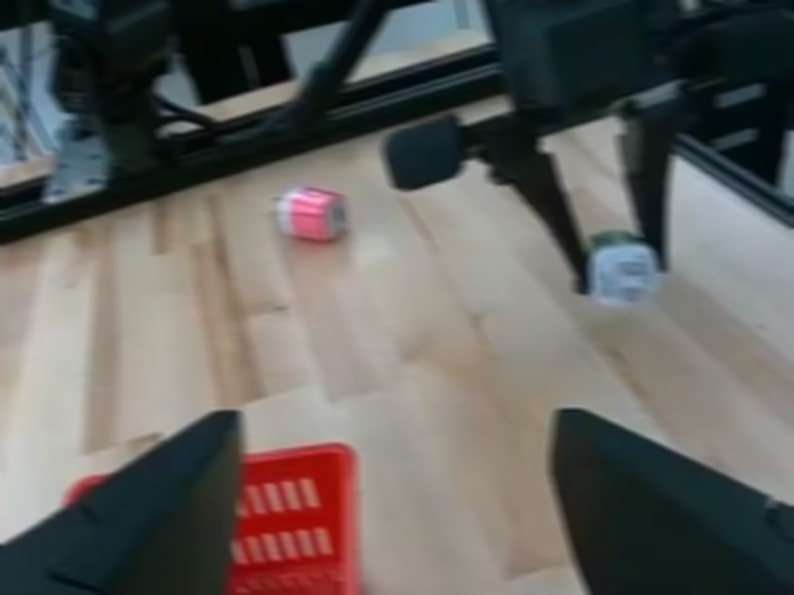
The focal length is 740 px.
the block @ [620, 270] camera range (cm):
34
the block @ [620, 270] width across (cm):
3
